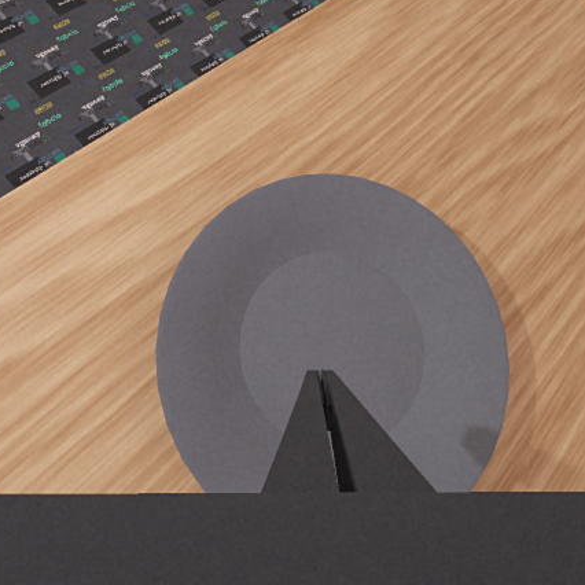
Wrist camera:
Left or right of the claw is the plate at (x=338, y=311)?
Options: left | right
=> right
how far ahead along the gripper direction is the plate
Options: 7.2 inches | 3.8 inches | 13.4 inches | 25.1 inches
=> 3.8 inches
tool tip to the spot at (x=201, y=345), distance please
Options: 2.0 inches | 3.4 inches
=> 3.4 inches
